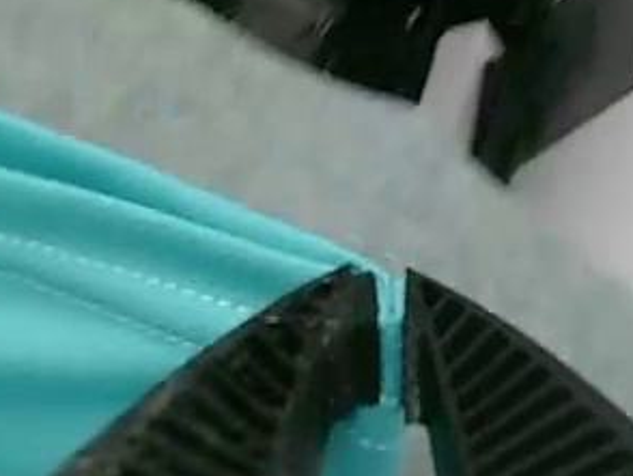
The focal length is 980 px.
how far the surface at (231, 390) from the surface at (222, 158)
25.8 cm
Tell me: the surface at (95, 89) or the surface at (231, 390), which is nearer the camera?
the surface at (231, 390)
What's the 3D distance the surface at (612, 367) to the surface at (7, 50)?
25.2 cm
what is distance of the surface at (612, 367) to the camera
38.2 cm
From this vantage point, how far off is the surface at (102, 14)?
36.5 cm
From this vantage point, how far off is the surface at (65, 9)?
36.1 cm
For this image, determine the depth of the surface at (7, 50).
34.7 cm
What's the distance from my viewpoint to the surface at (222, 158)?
35.8 cm
